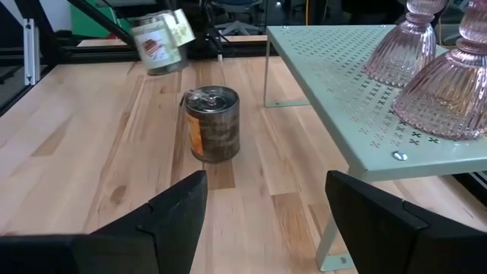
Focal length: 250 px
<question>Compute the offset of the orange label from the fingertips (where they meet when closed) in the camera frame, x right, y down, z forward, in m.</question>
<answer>(-0.084, -0.039, 0.220)</answer>
